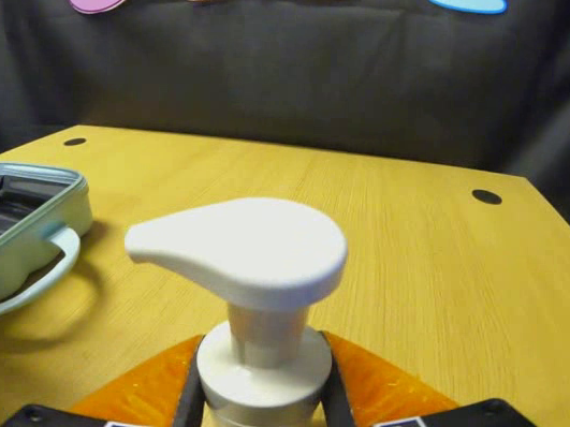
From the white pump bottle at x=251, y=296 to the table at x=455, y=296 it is 31.5 cm.
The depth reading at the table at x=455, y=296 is 31.9 cm.
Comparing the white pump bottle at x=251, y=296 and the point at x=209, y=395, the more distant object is the point at x=209, y=395.
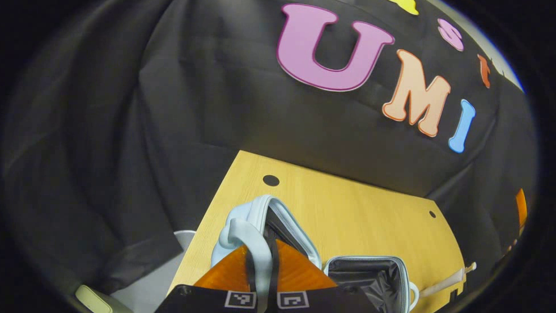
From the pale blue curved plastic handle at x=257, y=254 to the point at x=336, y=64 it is 53.3 cm.
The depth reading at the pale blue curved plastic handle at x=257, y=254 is 10.8 cm.
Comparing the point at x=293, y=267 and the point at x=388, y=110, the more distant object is the point at x=388, y=110.
